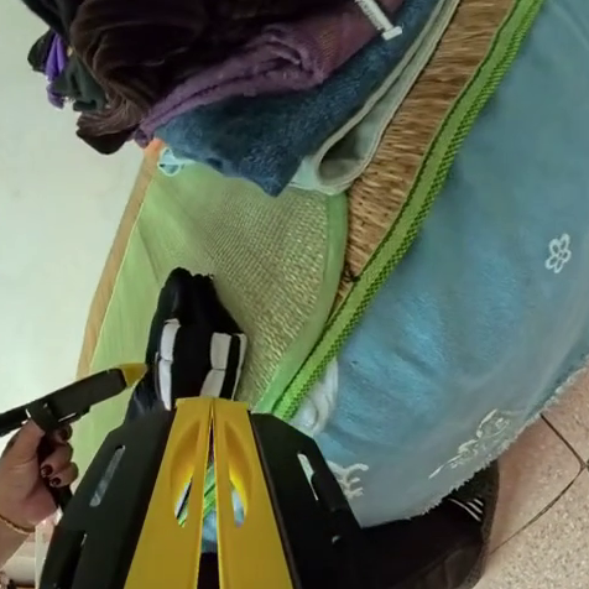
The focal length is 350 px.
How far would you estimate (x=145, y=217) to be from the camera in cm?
63.2

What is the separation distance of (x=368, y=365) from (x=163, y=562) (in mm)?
168

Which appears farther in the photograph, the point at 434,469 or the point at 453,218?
the point at 434,469

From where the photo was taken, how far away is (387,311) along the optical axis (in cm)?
19.7

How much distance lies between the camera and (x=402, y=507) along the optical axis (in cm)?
32.9

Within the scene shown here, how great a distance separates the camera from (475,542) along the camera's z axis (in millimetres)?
426

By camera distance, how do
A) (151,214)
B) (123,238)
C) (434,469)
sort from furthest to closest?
1. (123,238)
2. (151,214)
3. (434,469)

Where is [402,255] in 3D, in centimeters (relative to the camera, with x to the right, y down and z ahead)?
(5.9, -2.3, 19.4)

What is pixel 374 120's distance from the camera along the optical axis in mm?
220

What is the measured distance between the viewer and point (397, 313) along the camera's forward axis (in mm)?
197

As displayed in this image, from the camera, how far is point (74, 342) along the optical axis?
108.8 cm

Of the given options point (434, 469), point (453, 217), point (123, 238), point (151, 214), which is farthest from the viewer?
point (123, 238)

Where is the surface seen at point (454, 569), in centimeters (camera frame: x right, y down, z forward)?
(25.6, 35.5, 37.1)

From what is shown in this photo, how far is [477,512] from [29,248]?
1339mm

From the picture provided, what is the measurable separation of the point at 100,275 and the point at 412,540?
1.075m

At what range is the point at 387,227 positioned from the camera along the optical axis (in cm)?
19.9

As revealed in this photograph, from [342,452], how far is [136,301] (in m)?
0.414

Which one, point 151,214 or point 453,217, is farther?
point 151,214

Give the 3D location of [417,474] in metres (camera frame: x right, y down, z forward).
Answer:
(0.117, 0.148, 0.276)

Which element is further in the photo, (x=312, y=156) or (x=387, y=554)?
(x=387, y=554)

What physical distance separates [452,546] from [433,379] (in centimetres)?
35.7

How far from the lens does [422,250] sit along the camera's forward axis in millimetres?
192

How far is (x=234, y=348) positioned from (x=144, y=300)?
0.264 m
